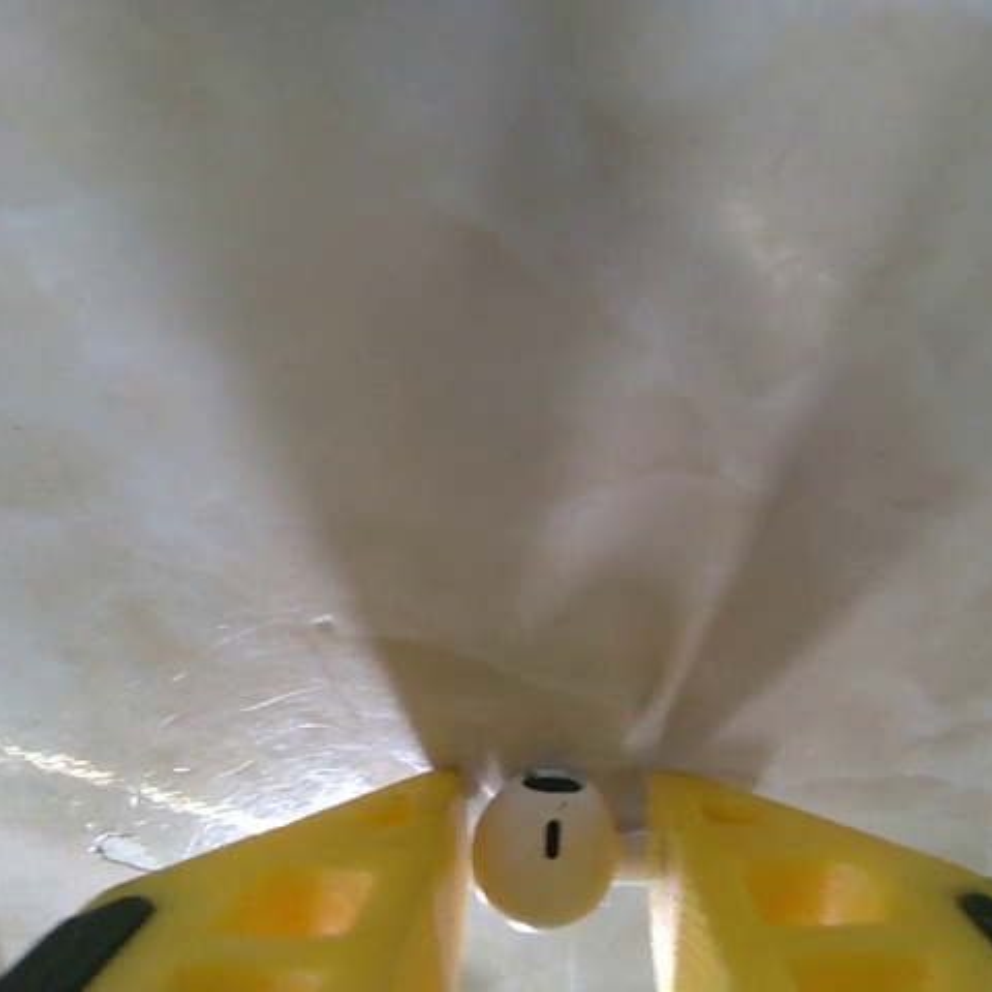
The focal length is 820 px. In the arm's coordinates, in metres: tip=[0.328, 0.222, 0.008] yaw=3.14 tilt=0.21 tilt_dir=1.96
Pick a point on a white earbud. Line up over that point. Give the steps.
White earbud: at (544, 848)
Going straight down, the gripper lands at: (559, 811)
Error right in the picture ~ -0.003 m
Error up in the picture ~ 0.006 m, after correcting for the viewing angle (in raw pixels, the point is below the landing spot)
Picture right, in the arm's axes = (cos(yaw), sin(yaw)) = (cos(3.14), sin(3.14)) = (-1.000, 0.002)
Picture up, in the arm's axes = (-sin(yaw), cos(yaw)) = (-0.002, -1.000)
Move = error right * picture right + error up * picture up = -0.003 * (-1.000, 0.002) + 0.006 * (-0.002, -1.000) = (0.003, -0.006) m
Target = tip + move = (0.328, 0.222) + (0.003, -0.006) = (0.331, 0.216) m
Distance to move = sqrt(0.003**2 + (-0.006)**2) = 0.007 m
Lined up to begin with (within 0.02 m)? 0.007 < 0.02, so yes
